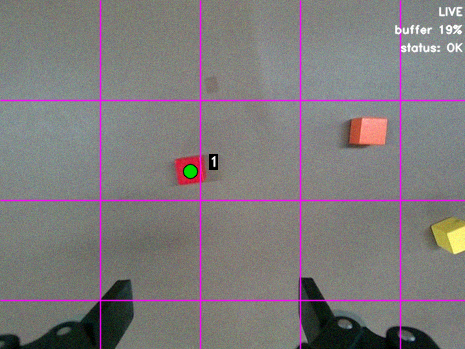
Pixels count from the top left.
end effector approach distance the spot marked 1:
37.5 centimeters
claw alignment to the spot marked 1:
7.4 centimeters to the left, then 4.2 centimeters up
